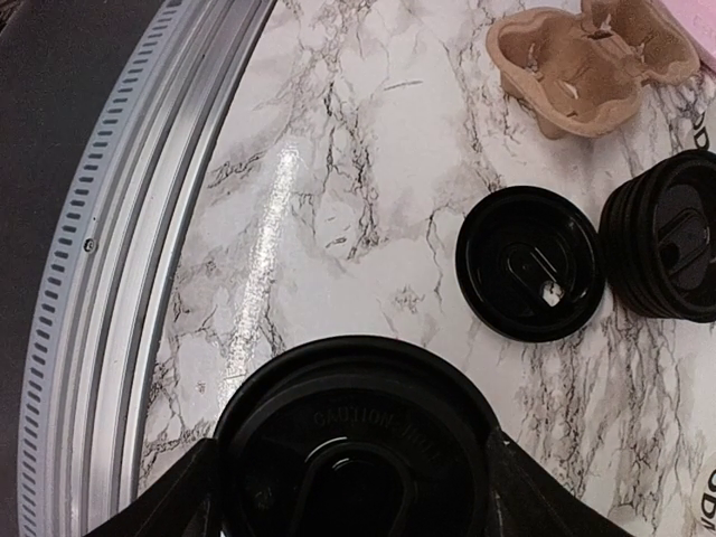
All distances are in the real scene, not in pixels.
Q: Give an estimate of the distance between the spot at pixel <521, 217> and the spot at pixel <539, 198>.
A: 16mm
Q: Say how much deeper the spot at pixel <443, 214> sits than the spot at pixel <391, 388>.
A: 140mm
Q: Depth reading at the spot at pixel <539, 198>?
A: 202mm
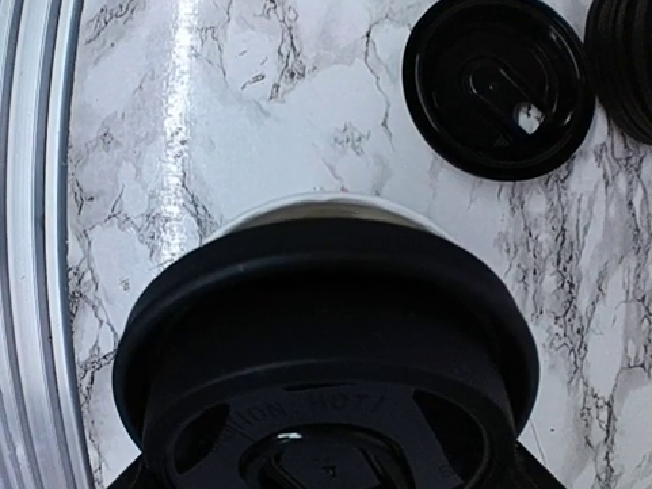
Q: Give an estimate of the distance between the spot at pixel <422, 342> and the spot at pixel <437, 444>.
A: 23mm
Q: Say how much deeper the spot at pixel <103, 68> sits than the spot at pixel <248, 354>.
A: 149mm
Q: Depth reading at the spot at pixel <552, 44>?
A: 184mm
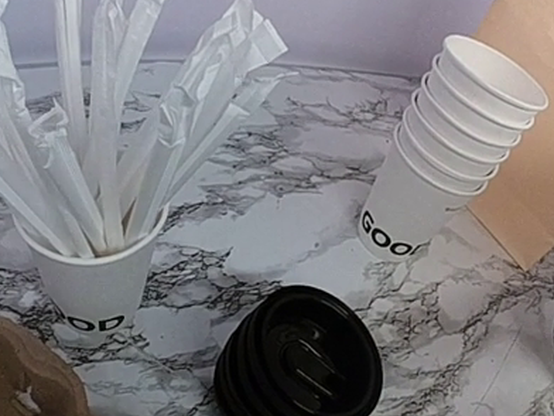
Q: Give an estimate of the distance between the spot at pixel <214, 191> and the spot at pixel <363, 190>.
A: 156mm
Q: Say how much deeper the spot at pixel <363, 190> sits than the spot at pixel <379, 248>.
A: 66mm
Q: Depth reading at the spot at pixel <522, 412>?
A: 351mm
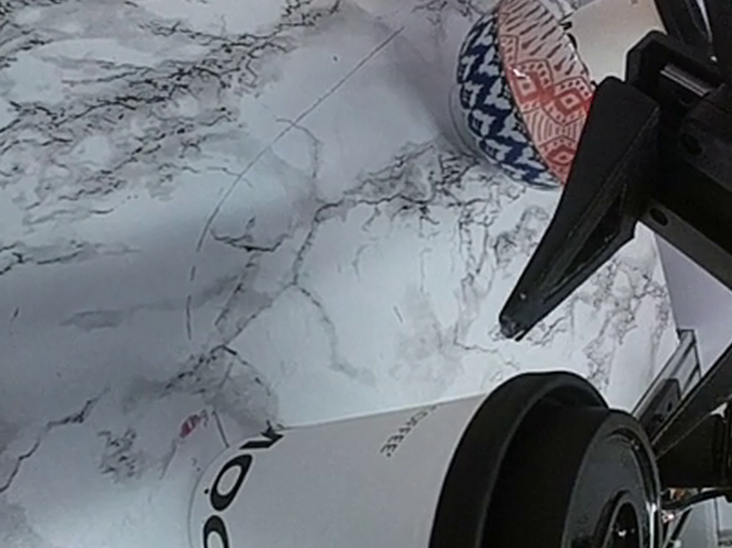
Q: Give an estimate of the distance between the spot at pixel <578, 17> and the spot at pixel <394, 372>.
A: 323mm
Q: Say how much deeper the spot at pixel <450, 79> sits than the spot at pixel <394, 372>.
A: 79mm
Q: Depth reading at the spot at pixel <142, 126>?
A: 198mm
